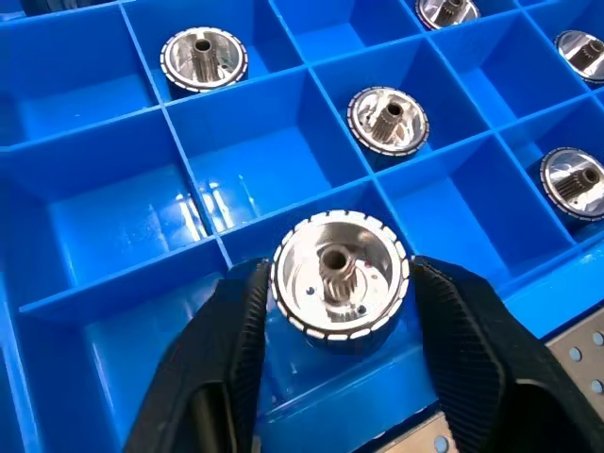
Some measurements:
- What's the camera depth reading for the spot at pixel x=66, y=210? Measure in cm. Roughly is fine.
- About 15 centimeters from the camera.
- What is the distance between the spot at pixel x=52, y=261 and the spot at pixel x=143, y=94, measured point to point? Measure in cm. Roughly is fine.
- roughly 9 centimeters
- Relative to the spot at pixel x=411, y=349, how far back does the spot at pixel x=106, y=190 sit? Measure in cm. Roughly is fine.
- That's about 5 centimeters.
